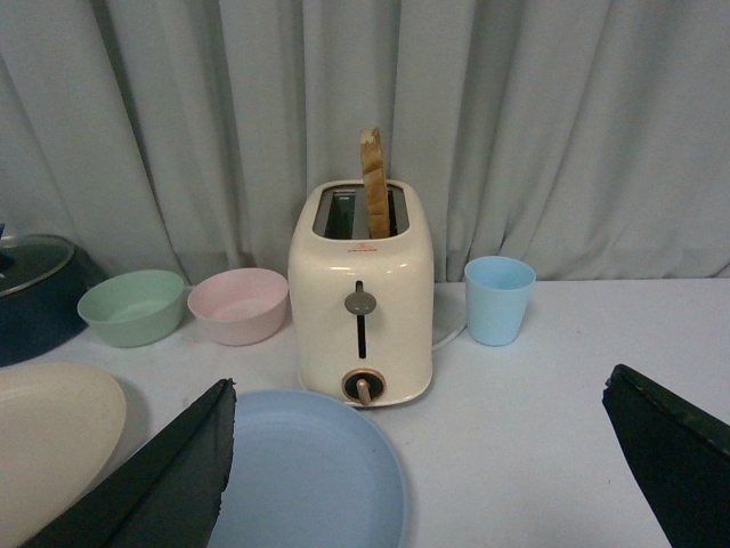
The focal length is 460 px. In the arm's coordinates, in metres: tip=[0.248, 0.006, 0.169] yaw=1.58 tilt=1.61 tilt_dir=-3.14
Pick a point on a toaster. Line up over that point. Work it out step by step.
Toaster: at (361, 290)
Where the gripper would land: below the image
Offset right in the image ≈ -0.015 m
Offset up in the image ≈ 0.239 m
Image right, in the arm's axes = (cos(yaw), sin(yaw)) = (cos(1.58), sin(1.58)) = (-0.009, 1.000)
Image up, in the arm's axes = (-sin(yaw), cos(yaw)) = (-1.000, -0.009)
Move = offset right × image right + offset up × image up = -0.015 × (-0.009, 1.000) + 0.239 × (-1.000, -0.009) = (-0.239, -0.017) m
Target = tip + move = (0.248, 0.006) + (-0.239, -0.017) = (0.009, -0.011) m
Length of the move = √((-0.239)² + (-0.017)²) = 0.240 m
Lined up already (within 0.02 m)? 0.240 ≥ 0.02, so no
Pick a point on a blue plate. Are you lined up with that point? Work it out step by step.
Blue plate: at (315, 482)
Where the gripper would land: below the image
Offset right in the image ≈ -0.056 m
Offset up in the image ≈ 0.172 m
Image right, in the arm's axes = (cos(yaw), sin(yaw)) = (cos(1.58), sin(1.58)) = (-0.009, 1.000)
Image up, in the arm's axes = (-sin(yaw), cos(yaw)) = (-1.000, -0.009)
Move = offset right × image right + offset up × image up = -0.056 × (-0.009, 1.000) + 0.172 × (-1.000, -0.009) = (-0.171, -0.058) m
Target = tip + move = (0.248, 0.006) + (-0.171, -0.058) = (0.077, -0.052) m
Length of the move = √((-0.171)² + (-0.058)²) = 0.181 m
Lined up (within 0.02 m)? 0.181 ≥ 0.02, so no
